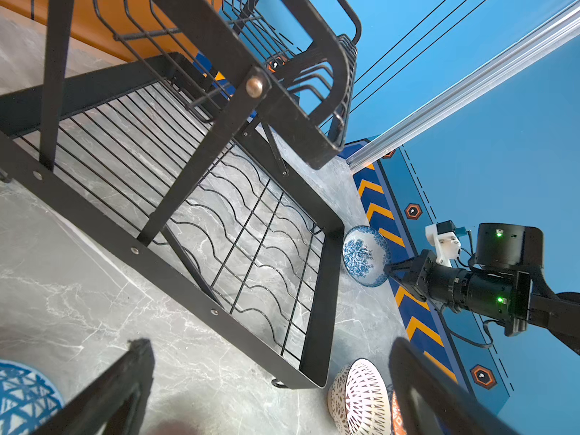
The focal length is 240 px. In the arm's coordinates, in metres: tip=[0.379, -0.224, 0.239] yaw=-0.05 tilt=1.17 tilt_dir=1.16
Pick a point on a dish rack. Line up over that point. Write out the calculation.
Dish rack: at (141, 144)
Where the gripper would land: (121, 373)
Gap right in the picture ~ -0.054 m, ignoring height (the point only appears right of the landing spot because of the viewpoint)
Gap up in the picture ~ 0.251 m
Picture right, in the arm's axes = (cos(yaw), sin(yaw)) = (cos(-0.05), sin(-0.05)) = (0.999, -0.050)
Picture up, in the arm's axes = (-sin(yaw), cos(yaw)) = (0.050, 0.999)
Move = gap right * picture right + gap up * picture up = -0.054 * (0.999, -0.050) + 0.251 * (0.050, 0.999) = (-0.041, 0.253) m
Goal = tip + move = (0.379, -0.224) + (-0.041, 0.253) = (0.338, 0.029) m
Distance to move = sqrt((-0.041)**2 + 0.253**2) = 0.256 m
Lined up before the move (within 0.02 m)? 0.256 >= 0.02, so no
